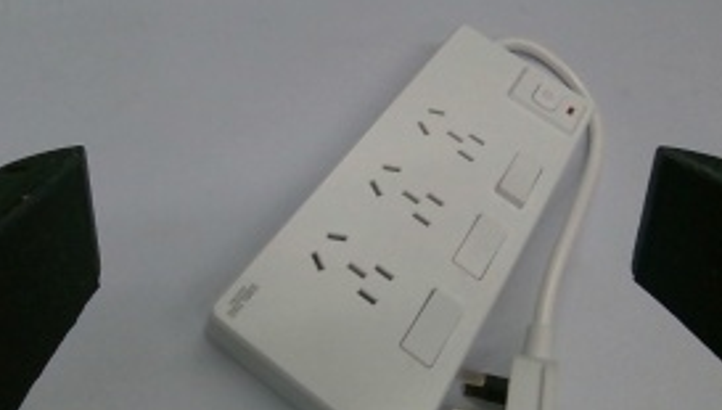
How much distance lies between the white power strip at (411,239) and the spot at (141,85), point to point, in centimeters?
15.2
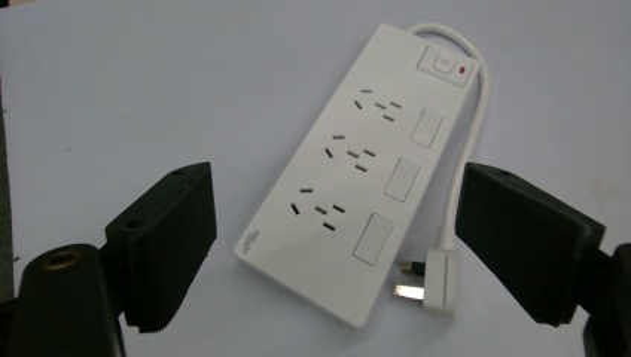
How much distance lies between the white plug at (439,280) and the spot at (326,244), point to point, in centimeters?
6.5
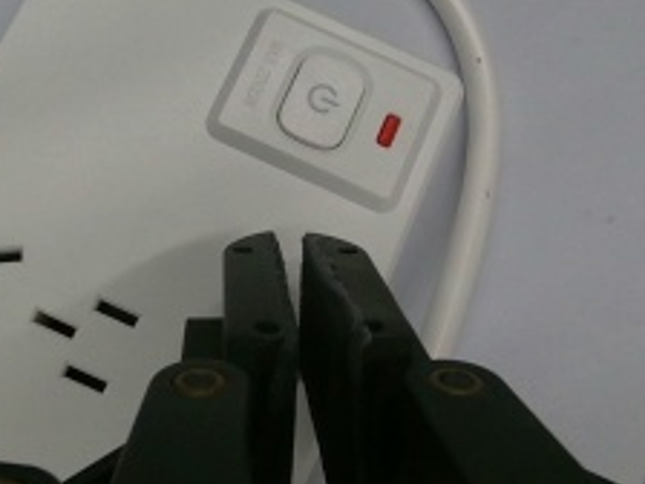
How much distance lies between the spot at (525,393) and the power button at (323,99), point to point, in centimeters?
7.8
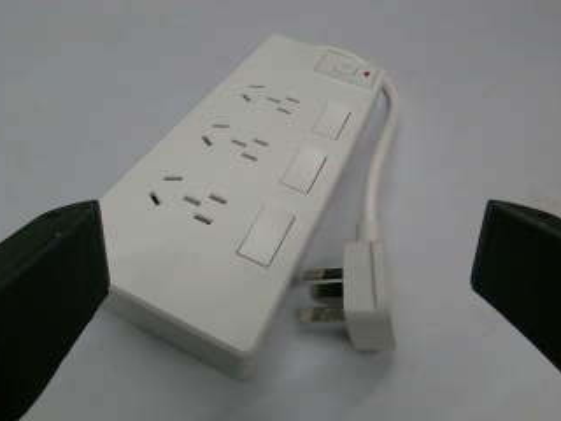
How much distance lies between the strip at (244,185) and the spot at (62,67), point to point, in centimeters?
17.6
